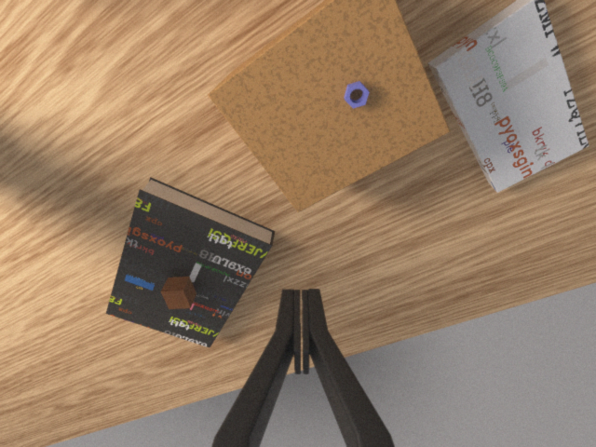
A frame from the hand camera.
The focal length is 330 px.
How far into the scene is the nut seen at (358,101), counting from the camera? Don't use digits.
Two hundred four millimetres
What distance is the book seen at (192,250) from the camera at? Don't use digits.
Three hundred fifty-one millimetres
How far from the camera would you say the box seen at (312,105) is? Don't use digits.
Two hundred eleven millimetres
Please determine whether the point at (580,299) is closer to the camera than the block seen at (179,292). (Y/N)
N
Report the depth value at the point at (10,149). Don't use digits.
Three hundred twenty-one millimetres
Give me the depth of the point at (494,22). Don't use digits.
Two hundred thirty-four millimetres
